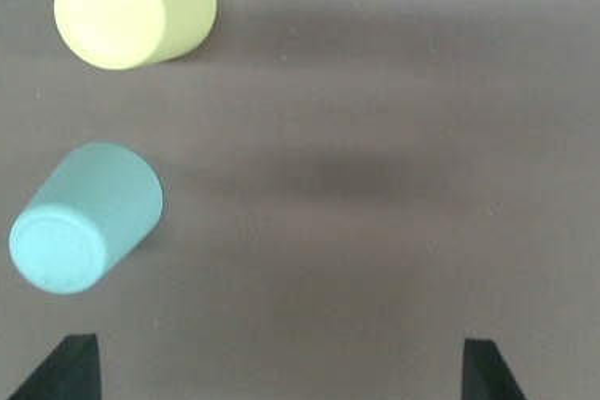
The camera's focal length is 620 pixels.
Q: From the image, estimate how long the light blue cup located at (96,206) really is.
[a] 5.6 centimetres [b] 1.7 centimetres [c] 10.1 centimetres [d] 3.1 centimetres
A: c
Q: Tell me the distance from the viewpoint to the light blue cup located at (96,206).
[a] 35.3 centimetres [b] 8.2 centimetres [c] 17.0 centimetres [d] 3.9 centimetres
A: a
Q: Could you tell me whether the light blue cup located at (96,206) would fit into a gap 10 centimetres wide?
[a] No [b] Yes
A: b
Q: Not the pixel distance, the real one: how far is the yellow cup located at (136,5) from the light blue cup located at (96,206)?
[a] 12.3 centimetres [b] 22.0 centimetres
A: a
